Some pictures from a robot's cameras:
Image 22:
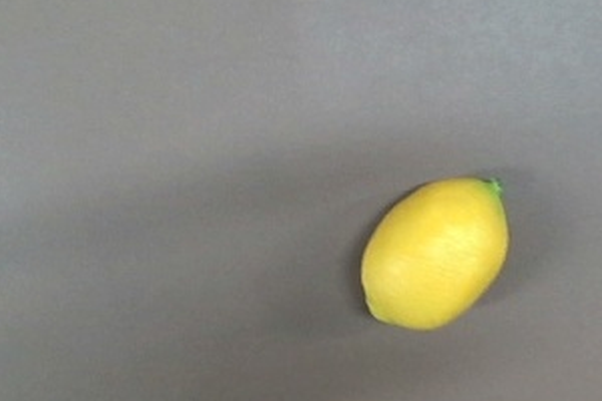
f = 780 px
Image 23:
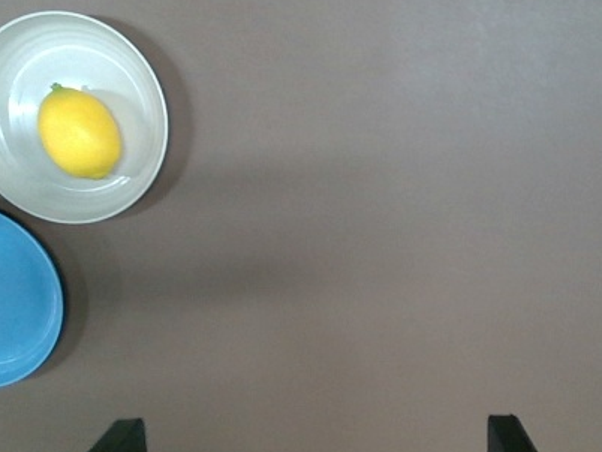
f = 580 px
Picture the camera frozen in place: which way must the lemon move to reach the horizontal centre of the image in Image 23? right
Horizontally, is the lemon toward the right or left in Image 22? right
